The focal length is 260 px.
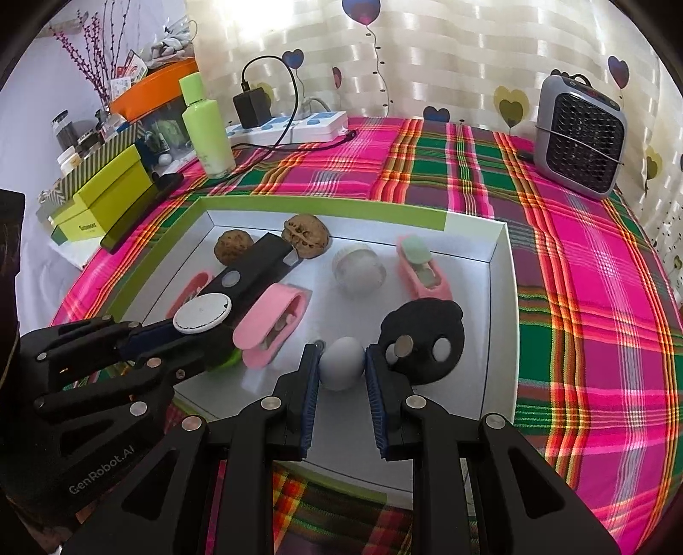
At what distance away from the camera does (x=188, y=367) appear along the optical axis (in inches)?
3.86

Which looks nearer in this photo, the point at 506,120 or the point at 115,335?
the point at 115,335

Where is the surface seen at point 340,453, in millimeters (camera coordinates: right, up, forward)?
(1, -76, 103)

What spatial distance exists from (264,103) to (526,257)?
0.424 m

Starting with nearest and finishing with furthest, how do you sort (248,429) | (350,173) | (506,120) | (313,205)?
(248,429)
(313,205)
(350,173)
(506,120)

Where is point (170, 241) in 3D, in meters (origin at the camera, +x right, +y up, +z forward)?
(-0.139, 0.037, 0.181)

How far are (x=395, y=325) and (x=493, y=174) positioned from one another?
0.222 m

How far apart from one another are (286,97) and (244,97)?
0.152 meters

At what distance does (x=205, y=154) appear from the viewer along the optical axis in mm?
277

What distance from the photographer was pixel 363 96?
37.2 cm

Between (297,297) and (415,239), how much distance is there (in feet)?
0.245

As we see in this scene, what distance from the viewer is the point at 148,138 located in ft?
1.323

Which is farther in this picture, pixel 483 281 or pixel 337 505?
pixel 483 281

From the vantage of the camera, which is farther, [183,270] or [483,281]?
[183,270]

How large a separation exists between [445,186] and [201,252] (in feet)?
0.740

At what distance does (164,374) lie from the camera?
0.085 metres

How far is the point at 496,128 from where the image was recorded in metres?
0.332

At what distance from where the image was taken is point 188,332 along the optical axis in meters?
0.112

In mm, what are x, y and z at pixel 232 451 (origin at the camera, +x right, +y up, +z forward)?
(-28, -44, 55)

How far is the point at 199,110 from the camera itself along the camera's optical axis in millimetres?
232

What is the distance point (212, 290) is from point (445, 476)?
0.487 ft

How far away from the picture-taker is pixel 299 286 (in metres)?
0.166

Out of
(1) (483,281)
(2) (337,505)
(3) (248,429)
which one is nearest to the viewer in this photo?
(3) (248,429)
